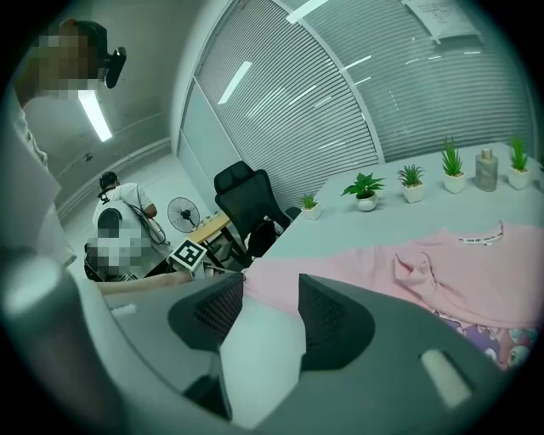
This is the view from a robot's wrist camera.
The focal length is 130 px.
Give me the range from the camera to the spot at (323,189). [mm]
626mm
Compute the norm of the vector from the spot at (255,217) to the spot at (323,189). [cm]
64.5cm
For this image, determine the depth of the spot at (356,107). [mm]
477mm
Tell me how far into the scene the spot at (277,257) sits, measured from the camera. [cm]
35.1cm
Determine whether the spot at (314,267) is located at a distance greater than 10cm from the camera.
yep
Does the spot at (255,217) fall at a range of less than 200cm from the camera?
yep
